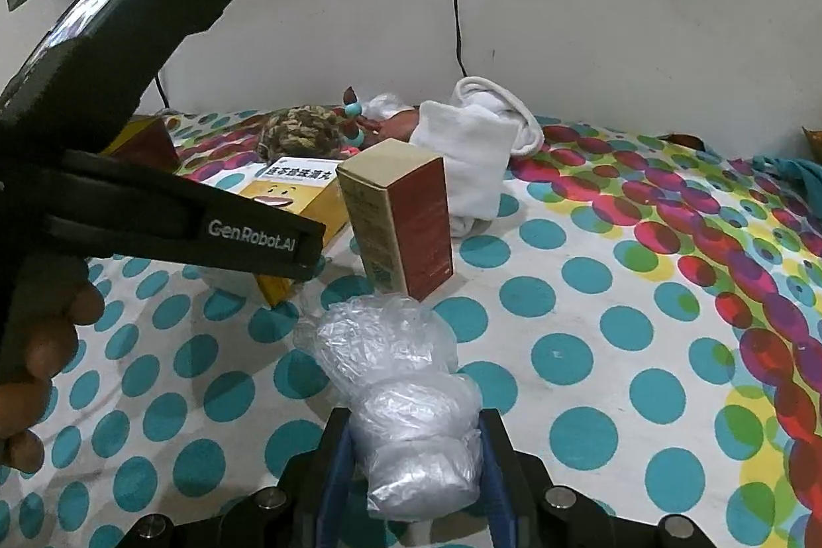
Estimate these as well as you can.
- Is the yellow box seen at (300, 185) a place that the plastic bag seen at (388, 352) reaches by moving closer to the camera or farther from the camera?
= farther
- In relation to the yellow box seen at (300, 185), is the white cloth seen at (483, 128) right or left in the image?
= right
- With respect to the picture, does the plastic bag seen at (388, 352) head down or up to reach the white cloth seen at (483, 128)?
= up
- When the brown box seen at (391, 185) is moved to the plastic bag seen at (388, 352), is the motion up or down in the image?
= down
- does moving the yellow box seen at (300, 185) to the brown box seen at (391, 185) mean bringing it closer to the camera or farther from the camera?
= closer
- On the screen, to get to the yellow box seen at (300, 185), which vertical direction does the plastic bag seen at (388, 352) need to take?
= up
